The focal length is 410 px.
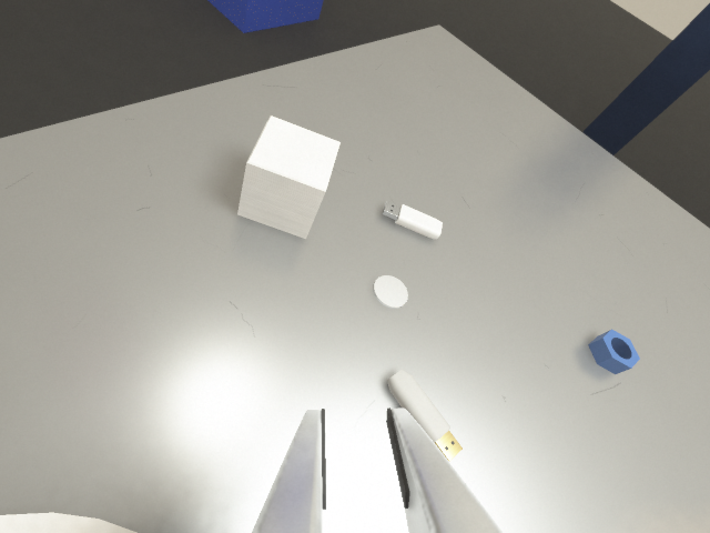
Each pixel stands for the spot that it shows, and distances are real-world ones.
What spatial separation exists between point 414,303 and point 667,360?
0.215 metres

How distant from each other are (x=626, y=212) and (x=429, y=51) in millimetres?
285

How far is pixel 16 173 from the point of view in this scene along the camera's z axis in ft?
0.759

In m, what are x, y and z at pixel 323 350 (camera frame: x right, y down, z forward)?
(-0.020, 0.050, 0.241)

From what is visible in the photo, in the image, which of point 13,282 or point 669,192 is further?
point 669,192

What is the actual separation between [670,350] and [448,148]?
248mm

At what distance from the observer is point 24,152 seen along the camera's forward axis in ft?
0.791

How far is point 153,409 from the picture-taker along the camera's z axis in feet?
0.628

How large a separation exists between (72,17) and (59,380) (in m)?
1.641

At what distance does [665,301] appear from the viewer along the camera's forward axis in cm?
38.4

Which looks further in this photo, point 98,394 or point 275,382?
point 275,382

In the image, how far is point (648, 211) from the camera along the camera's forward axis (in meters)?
0.464

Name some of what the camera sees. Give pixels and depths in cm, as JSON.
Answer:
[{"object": "plug", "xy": [413, 220], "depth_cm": 31.7}, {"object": "block", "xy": [286, 177], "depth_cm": 24.0}, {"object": "USB stick", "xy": [424, 412], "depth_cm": 23.2}, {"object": "nut", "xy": [608, 355], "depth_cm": 30.5}, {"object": "coin", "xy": [391, 291], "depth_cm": 28.1}]

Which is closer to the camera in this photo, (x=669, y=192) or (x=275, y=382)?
(x=275, y=382)

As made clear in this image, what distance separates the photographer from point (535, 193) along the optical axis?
1.348ft

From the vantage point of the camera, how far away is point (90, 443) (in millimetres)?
175

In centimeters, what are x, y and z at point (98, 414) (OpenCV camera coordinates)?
(-12.2, 7.0, 18.2)

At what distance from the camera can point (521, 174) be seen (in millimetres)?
422
